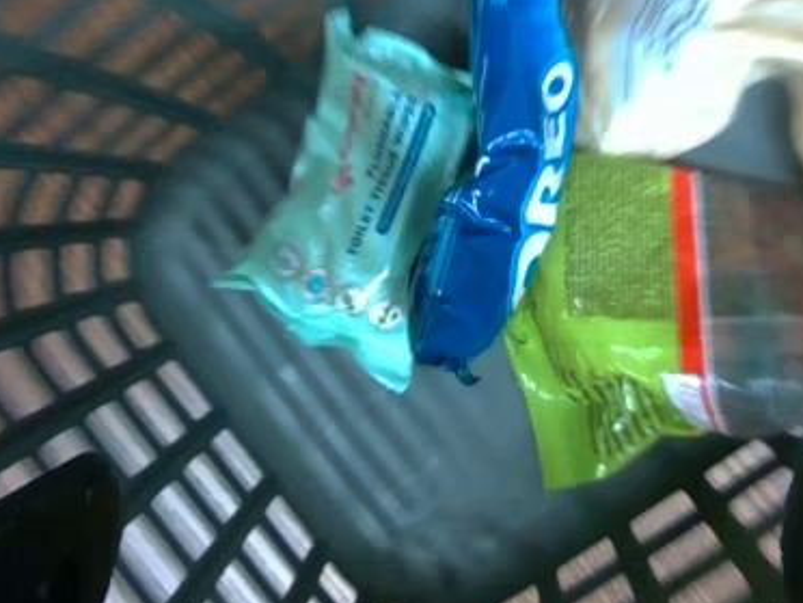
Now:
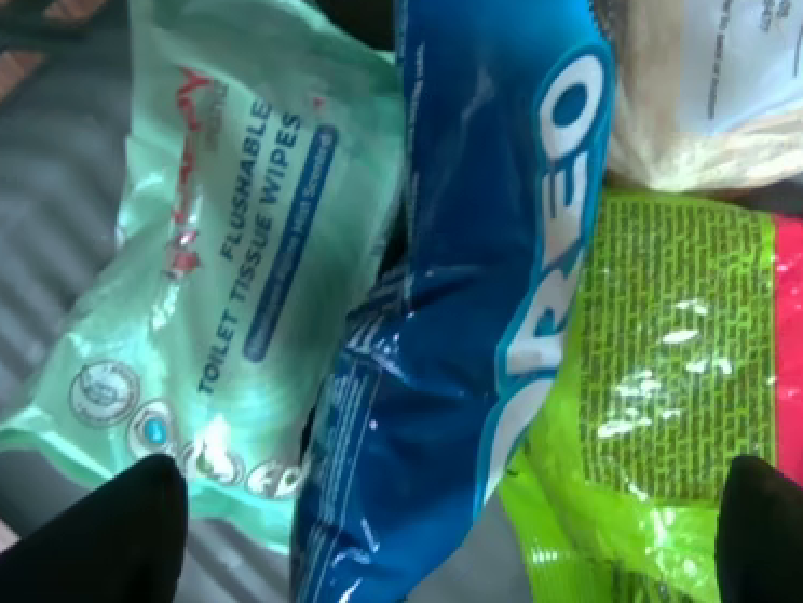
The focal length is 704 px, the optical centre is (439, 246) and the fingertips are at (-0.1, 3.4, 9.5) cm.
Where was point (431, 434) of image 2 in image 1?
[486, 246]
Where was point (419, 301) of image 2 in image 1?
[483, 174]
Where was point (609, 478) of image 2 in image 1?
[583, 309]
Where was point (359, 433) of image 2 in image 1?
[451, 243]
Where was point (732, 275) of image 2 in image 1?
[647, 196]
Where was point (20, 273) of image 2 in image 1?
[213, 218]
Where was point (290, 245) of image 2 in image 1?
[407, 167]
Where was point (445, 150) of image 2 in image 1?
[499, 100]
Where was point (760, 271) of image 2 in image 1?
[663, 194]
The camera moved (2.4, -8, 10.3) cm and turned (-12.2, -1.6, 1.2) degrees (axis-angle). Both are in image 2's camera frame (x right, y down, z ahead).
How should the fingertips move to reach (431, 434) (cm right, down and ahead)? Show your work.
Match in image 1: (486, 246)
Lens distortion: small
Corrected for the turn = (486, 246) rotated by (12.2, 1.6, -1.2) degrees = (506, 92)
Shift in y = 92 - 434 = -342 px
Pixels from centre = 92 - 246 = -154 px
Depth = (focal length * move down - pixels from centre * move ahead) / shift = (704 * (-8) - (-154) * 10.3) / (-342) = (-5632 - (-1586.2)) / (-342) = -4045.8 / (-342) = 11.8 cm
Right of the camera = (x - centre x) * depth / focal length = (431 - 439) * 11.8 / 704 = -0.1 cm
Down from the camera = (y - centre y) * depth / focal length = (434 - 246) * 11.8 / 704 = 3.2 cm
Offset = (right, down, depth) - fingertips = (-0.1, 3.2, 11.8) - (-0.1, 3.4, 9.5) = (0.0, -0.2, 2.3) cm
Between the fingers? no
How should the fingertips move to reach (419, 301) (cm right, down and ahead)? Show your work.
Match in image 1: (483, 174)
Lens distortion: small
Corrected for the turn = (483, 174) rotated by (12.2, 1.6, -1.2) degrees = (502, 15)
Shift in y = 15 - 301 = -286 px
Pixels from centre = 15 - 246 = -231 px
Depth = (focal length * move down - pixels from centre * move ahead) / shift = (704 * (-8) - (-231) * 10.3) / (-286) = (-5632 - (-2379.3)) / (-286) = -3252.7 / (-286) = 11.4 cm
Right of the camera = (x - centre x) * depth / focal length = (419 - 439) * 11.4 / 704 = -0.3 cm
Down from the camera = (y - centre y) * depth / focal length = (301 - 246) * 11.4 / 704 = 0.9 cm
Offset = (right, down, depth) - fingertips = (-0.3, 0.9, 11.4) - (-0.1, 3.4, 9.5) = (-0.2, -2.5, 1.9) cm
Between the fingers? no
